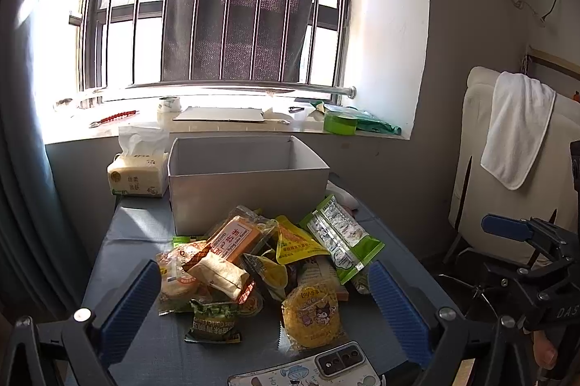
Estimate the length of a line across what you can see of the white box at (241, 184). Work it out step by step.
Actual size ≈ 27.8 cm
Endpoints: (169, 187), (326, 181)
Size in pixels = √((326 − 169)² + (187 − 181)²) = 157 px
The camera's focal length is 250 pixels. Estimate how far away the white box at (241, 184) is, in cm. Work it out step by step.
Distance from the camera = focal length × actual size ÷ size in pixels = 250 × 27.8 ÷ 157 = 44.3 cm
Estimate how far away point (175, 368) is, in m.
0.215
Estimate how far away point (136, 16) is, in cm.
72.8
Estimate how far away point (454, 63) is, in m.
0.648
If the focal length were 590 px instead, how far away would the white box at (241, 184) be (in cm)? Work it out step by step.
Distance from the camera = focal length × actual size ÷ size in pixels = 590 × 27.8 ÷ 157 = 104.5 cm
